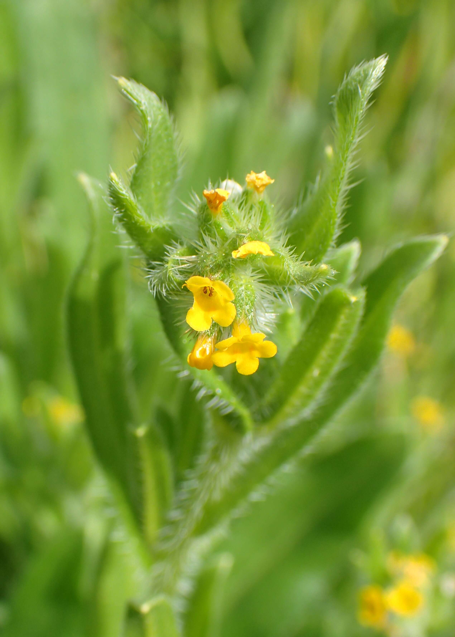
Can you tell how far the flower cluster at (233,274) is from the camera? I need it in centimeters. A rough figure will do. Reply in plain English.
The depth is 8 centimeters.
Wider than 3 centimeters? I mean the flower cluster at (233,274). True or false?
false
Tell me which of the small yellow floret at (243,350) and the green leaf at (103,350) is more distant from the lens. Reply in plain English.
It's the green leaf.
